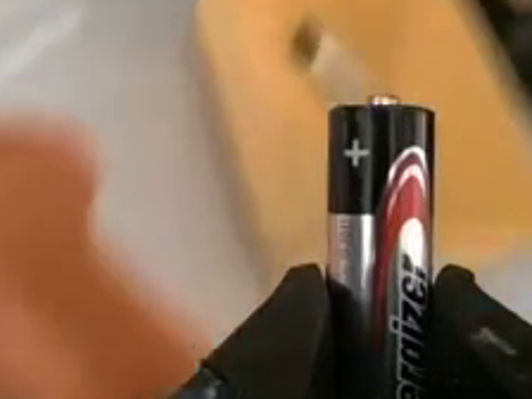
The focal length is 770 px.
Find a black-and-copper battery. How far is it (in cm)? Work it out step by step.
Location: (378, 267)
Endpoints: (330, 292), (428, 294)
Apparent span = sqrt((428 - 330)^2 + (294 - 292)^2) = 98 px
True span: about 1.2 cm
Distance from the camera = focal length * true span / apparent span = 770 * 1.2 / 98 = 9.4 cm
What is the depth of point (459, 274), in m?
0.10
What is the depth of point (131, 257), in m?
0.24
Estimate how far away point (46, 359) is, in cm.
20.3
